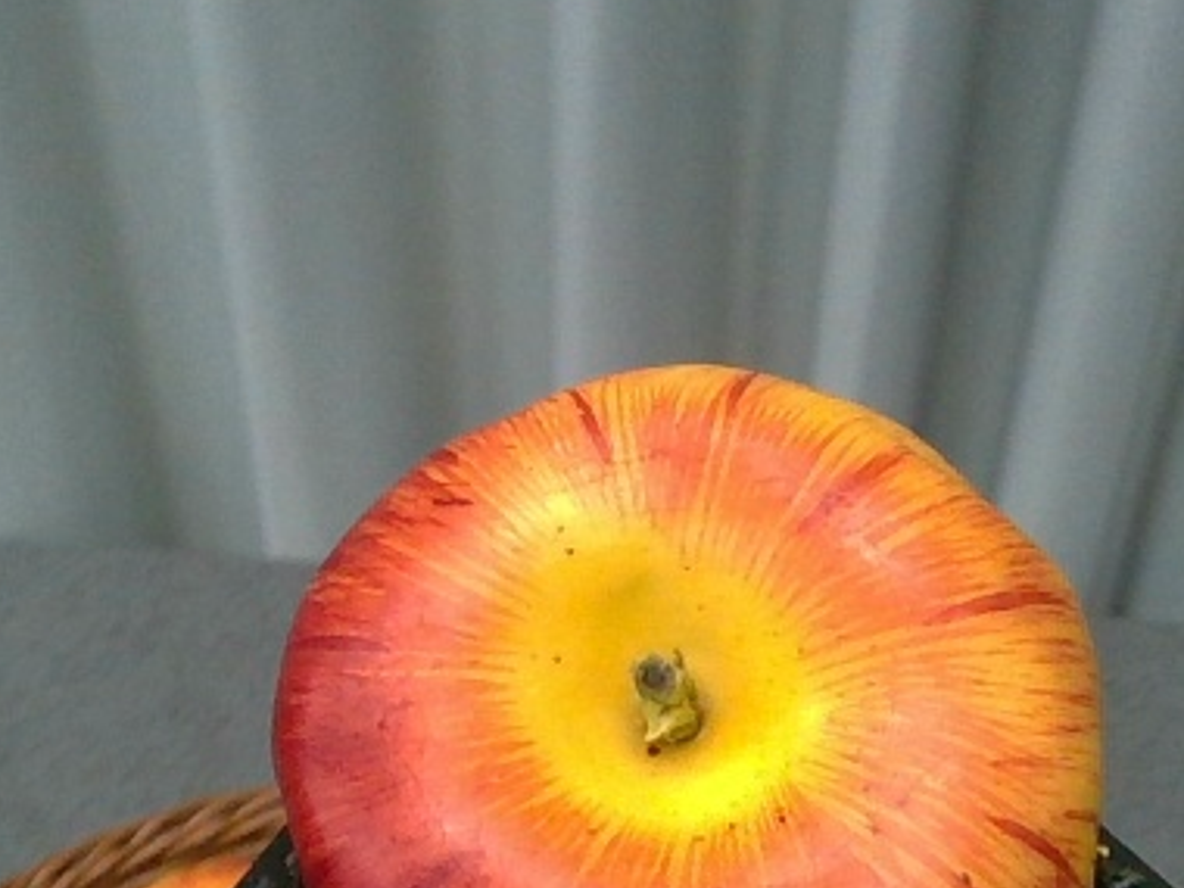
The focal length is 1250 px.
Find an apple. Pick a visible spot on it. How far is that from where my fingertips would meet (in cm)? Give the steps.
Where the fingertips would meet: pixel (656, 829), depth ≈ 10.2 cm
Apple: pixel (690, 711), depth ≈ 8.7 cm
Forward = object depth - fingertip depth = 8.7 - 10.2 = -1.5 cm
Right of the fingertips ≈ 0.1 cm
Down from the fingertips ≈ -1.1 cm
Total distance = √(forward² + right² + down²) = √((-1.5)² + 0.1² + (-1.1)²) = 1.9 cm
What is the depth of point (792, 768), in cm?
8.3
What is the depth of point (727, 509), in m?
0.09
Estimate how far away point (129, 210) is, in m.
0.53
